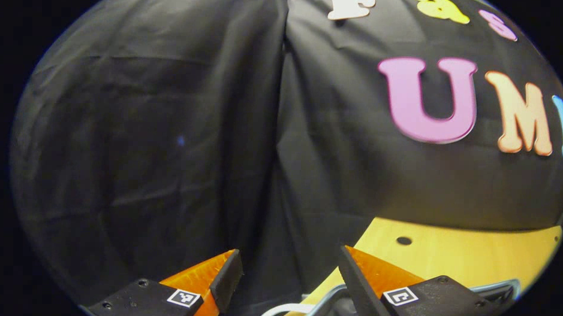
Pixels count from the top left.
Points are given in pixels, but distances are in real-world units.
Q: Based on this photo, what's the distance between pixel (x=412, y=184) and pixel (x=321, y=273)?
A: Roughly 71.5 centimeters
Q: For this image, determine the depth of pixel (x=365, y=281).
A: Roughly 7.8 centimeters
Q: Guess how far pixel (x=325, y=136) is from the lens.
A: Roughly 66.7 centimeters
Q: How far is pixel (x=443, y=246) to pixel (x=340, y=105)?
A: Roughly 62.8 centimeters
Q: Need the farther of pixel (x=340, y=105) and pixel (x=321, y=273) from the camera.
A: Pixel (x=321, y=273)
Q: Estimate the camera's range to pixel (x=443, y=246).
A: Roughly 36.1 centimeters
